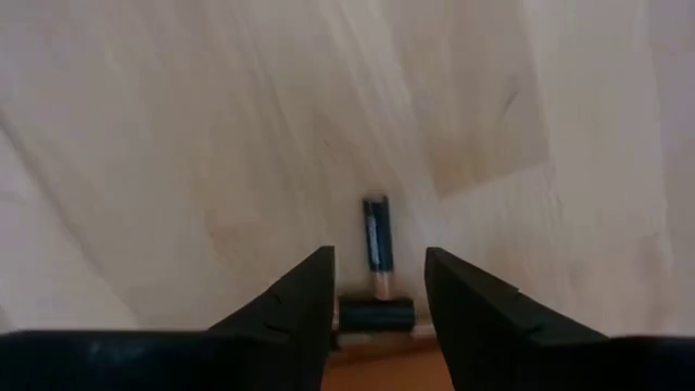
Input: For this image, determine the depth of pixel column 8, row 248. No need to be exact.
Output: 13 centimeters
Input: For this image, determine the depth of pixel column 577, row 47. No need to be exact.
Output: 13 centimeters
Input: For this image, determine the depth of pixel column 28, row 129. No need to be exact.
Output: 12 centimeters
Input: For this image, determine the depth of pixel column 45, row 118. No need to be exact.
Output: 12 centimeters
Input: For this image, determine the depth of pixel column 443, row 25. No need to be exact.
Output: 12 centimeters
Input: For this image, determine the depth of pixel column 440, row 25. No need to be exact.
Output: 12 centimeters
